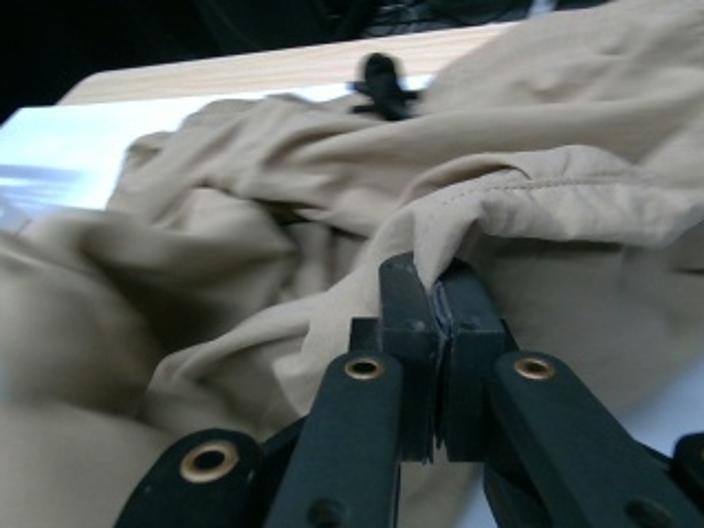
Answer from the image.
### From the camera's point of view, is the cloth at column 577, row 199 or the surface at column 423, row 80 farther away? Format: JSON
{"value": "surface at column 423, row 80"}

### Length of the straight line joining the surface at column 408, row 100 and the cloth at column 577, row 199 in centimeters? No need to be exact. Format: JSON
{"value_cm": 16}

### Between the surface at column 333, row 172 and the surface at column 276, row 350, what's the distance in centimeters? No need to be exact. Format: JSON
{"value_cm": 9}

